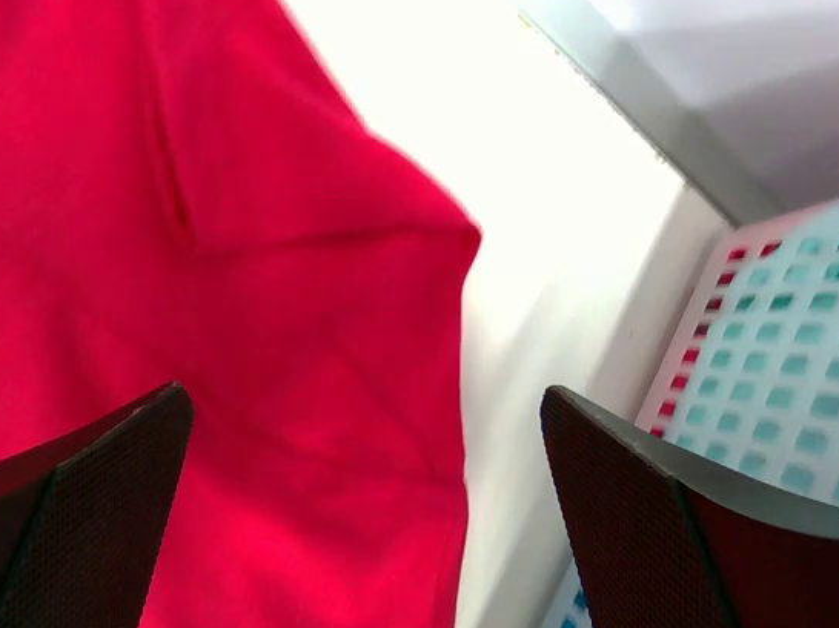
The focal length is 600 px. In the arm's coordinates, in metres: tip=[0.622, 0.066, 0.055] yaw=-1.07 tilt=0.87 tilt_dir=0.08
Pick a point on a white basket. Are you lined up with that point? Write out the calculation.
White basket: pixel (785, 370)
Going straight down, the gripper lands at: (322, 377)
Gap right in the image ≈ 0.119 m
Gap up in the image ≈ 0.003 m
Image right, in the arm's axes = (cos(yaw), sin(yaw)) = (cos(-1.07), sin(-1.07)) = (0.480, -0.877)
Image up, in the arm's axes = (-sin(yaw), cos(yaw)) = (0.877, 0.480)
Move = gap right · image right + gap up · image up = 0.119 · (0.480, -0.877) + 0.003 · (0.877, 0.480) = (0.060, -0.103) m
Target = tip + move = (0.622, 0.066) + (0.060, -0.103) = (0.682, -0.037) m
Distance to move = √(0.060² + (-0.103)²) = 0.119 m
Lined up (within 0.02 m)? 0.119 ≥ 0.02, so no
